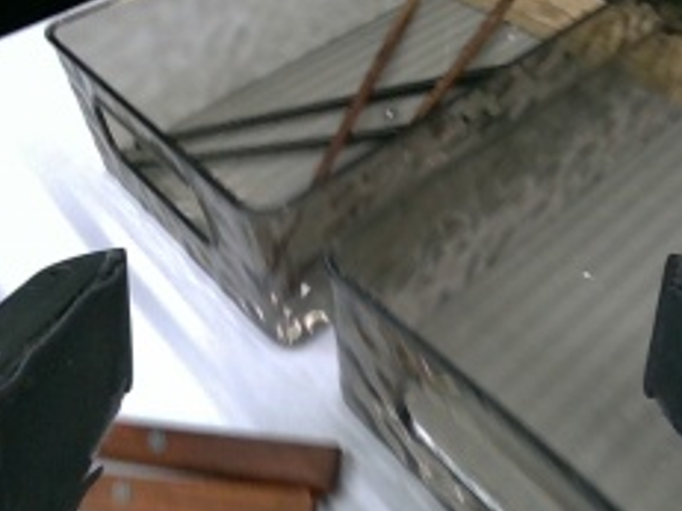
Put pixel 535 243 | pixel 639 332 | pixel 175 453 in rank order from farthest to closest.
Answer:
pixel 535 243 → pixel 639 332 → pixel 175 453

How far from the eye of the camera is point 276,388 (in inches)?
9.26

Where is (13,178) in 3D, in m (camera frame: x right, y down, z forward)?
(-0.165, -0.039, 0.316)

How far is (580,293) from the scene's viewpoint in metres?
0.255

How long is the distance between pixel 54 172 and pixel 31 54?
11.9cm

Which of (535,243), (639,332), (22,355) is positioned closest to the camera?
(22,355)

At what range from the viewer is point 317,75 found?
356mm

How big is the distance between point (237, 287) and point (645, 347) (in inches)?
5.99

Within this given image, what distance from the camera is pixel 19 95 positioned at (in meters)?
0.361

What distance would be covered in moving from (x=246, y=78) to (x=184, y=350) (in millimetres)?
168

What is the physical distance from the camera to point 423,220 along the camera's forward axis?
0.211 meters

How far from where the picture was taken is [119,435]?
0.707 feet

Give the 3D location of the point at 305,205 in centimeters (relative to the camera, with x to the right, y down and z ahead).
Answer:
(-1.1, -1.5, 19.4)

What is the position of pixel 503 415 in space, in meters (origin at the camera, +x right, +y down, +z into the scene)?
(0.036, 0.035, 0.144)

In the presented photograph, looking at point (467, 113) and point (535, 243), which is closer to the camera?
point (467, 113)

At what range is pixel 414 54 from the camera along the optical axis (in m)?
0.364

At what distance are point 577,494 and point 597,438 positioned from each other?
0.092 meters

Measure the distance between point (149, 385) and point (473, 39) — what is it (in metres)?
0.261

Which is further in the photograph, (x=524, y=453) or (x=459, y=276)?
(x=459, y=276)

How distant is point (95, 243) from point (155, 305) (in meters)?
0.049

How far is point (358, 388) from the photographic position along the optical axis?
0.207 meters

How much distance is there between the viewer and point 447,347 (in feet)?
0.795
